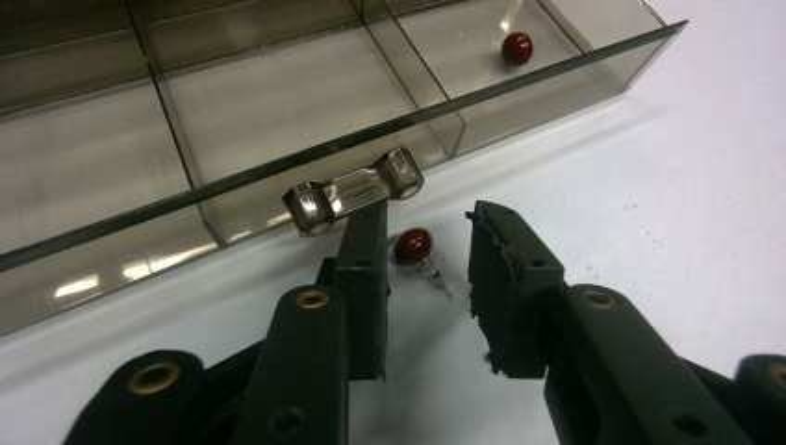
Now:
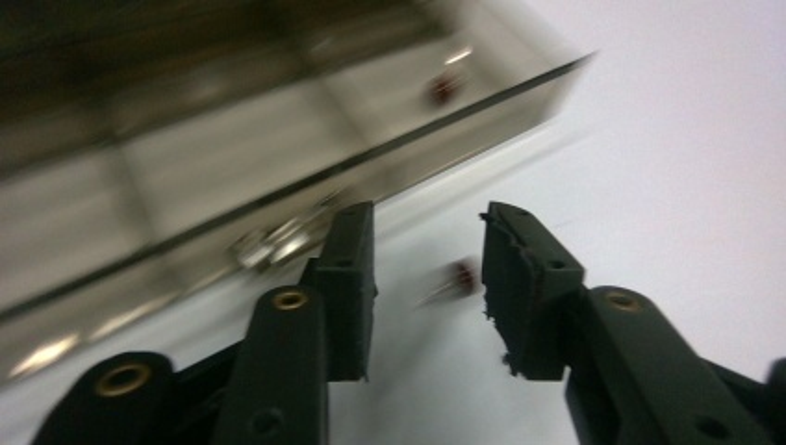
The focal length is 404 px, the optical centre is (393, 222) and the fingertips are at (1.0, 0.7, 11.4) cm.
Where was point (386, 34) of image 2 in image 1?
out of view
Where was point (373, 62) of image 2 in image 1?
[430, 13]
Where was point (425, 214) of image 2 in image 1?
[479, 184]
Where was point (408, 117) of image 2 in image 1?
[469, 77]
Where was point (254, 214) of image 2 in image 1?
[299, 167]
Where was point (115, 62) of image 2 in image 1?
out of view
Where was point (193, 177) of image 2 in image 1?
[234, 121]
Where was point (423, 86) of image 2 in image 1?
[489, 42]
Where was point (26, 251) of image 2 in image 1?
[62, 183]
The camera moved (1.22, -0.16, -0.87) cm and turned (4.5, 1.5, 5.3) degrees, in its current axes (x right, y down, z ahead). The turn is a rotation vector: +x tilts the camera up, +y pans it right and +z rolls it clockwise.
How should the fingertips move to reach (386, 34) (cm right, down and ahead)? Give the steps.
In image 1: out of view, so can't triangulate
Depth ≈ 17.5 cm
Right of the camera = (x - centre x) × depth / focal length = (386 - 393) × 17.5 / 404 = -0.3 cm
Down from the camera = (y - centre y) × depth / focal length = (34 - 222) × 17.5 / 404 = -8.1 cm
Offset = (right, down, depth) - fingertips = (-0.3, -8.1, 17.5) - (1.0, 0.7, 11.4) = (-1.3, -8.8, 6.1) cm
Is that point where the fingertips would close? no
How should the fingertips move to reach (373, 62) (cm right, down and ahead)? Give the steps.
In image 1: (430, 13)
Lens distortion: small
With the camera's turn undone = (430, 13) rotated by (-4.5, -1.5, -5.3) degrees = (401, 50)
Disparity in x = 401 - 373 = 28 px
Pixels from centre = 401 - 393 = 8 px
Depth = (focal length × move right - pixels from centre × move ahead) / disparity = (404 × 1.22 - 8 × (-0.87)) / 28 = (492.88 - (-6.96)) / 28 = 499.84 / 28 = 17.9 cm
Right of the camera = (x - centre x) × depth / focal length = (373 - 393) × 17.9 / 404 = -0.9 cm
Down from the camera = (y - centre y) × depth / focal length = (62 - 222) × 17.9 / 404 = -7.1 cm
Offset = (right, down, depth) - fingertips = (-0.9, -7.1, 17.9) - (1.0, 0.7, 11.4) = (-1.9, -7.8, 6.5) cm
Is that point where the fingertips would close? no
